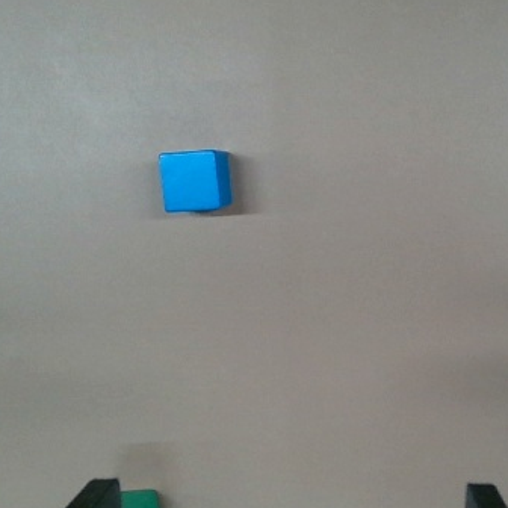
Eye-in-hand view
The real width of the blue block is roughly 61mm.
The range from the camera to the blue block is 490mm.
